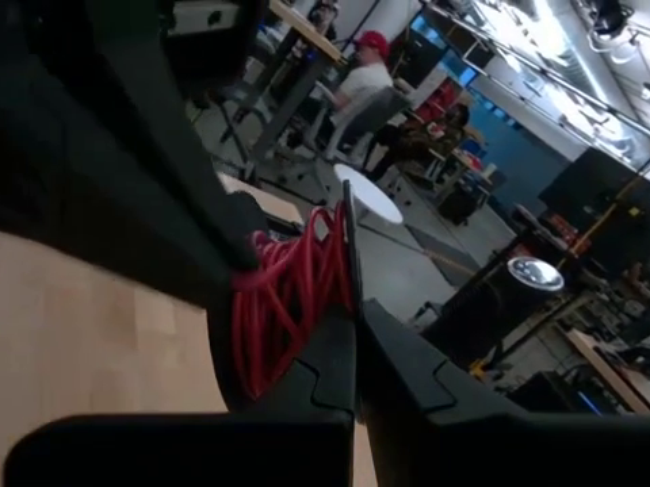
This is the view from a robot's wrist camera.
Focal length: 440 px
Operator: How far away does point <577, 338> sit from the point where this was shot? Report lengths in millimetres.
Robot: The depth of point <577, 338> is 2142 millimetres.
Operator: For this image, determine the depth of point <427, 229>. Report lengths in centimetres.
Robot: From the viewpoint of this photo, point <427, 229> is 482.7 centimetres away.
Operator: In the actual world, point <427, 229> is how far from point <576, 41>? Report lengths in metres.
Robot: The straight-line distance between point <427, 229> and point <576, 41> is 2.643 metres.
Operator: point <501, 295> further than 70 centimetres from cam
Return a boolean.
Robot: true
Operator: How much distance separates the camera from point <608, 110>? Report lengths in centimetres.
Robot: The depth of point <608, 110> is 487.7 centimetres.
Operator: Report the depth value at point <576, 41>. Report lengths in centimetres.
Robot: From the lens, point <576, 41> is about 486.8 centimetres away.
